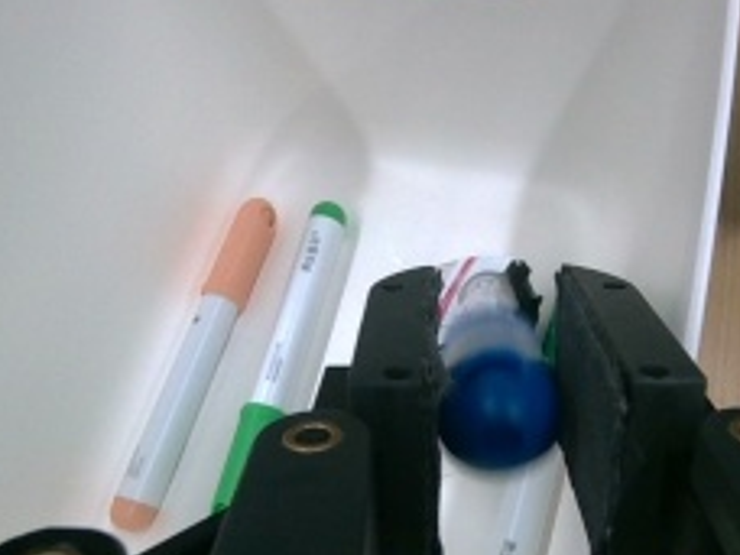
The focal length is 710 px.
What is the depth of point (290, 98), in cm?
28.0
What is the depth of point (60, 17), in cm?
20.3
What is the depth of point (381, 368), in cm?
8.5
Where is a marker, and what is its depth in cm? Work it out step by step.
Pixel: (225, 293)
Edges: (127, 526), (264, 203)
Size in pixels = √((264 − 127)² + (526 − 203)²) = 351 px
True size ≈ 13.1 cm
Distance from the camera = focal length × true size / size in pixels = 710 × 13.1 / 351 = 26.5 cm
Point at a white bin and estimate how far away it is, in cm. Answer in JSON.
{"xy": [40, 118], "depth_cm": 20.4}
